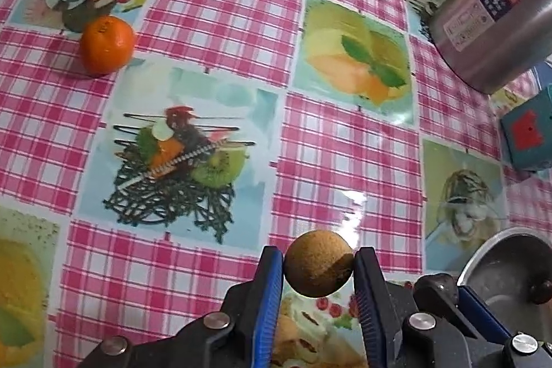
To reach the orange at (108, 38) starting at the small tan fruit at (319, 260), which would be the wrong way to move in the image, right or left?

right

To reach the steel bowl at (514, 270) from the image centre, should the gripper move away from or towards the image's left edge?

away from

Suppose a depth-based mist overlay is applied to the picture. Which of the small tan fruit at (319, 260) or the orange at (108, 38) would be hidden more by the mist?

the orange

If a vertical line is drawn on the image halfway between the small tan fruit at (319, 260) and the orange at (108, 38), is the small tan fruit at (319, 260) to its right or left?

right

